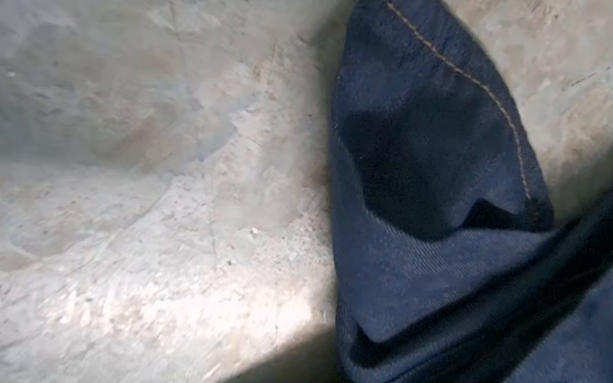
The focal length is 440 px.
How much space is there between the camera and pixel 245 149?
0.476ft

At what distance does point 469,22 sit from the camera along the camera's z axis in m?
0.157

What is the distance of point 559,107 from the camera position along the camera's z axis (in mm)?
188

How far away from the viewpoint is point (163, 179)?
0.140m

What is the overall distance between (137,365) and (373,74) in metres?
0.120

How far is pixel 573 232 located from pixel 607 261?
0.024 metres

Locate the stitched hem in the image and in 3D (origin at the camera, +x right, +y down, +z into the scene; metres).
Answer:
(471, 72), at (0.063, -0.042, 0.159)

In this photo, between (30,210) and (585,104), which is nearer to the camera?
(30,210)

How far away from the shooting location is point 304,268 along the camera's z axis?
6.62 inches

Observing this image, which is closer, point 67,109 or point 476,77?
point 67,109

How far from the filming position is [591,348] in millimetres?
193

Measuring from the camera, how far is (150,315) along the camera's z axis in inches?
6.02

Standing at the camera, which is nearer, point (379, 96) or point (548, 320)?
point (379, 96)

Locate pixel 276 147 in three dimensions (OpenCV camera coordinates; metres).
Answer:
(-0.009, -0.013, 0.148)

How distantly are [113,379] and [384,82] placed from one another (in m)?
0.129

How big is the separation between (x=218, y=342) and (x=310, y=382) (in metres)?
0.048

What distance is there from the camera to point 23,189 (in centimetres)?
12.9

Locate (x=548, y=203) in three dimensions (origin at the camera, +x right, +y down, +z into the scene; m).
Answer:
(0.119, 0.006, 0.198)
